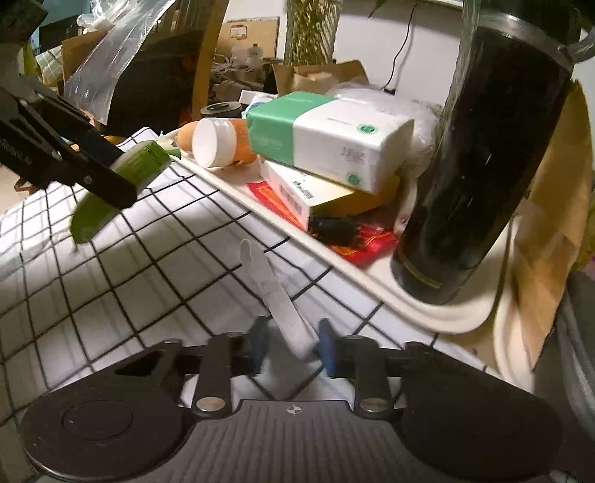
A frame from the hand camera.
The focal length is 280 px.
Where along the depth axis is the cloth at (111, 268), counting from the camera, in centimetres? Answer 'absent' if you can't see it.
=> 18.8 centimetres.
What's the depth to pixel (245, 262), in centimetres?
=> 18.9 centimetres.
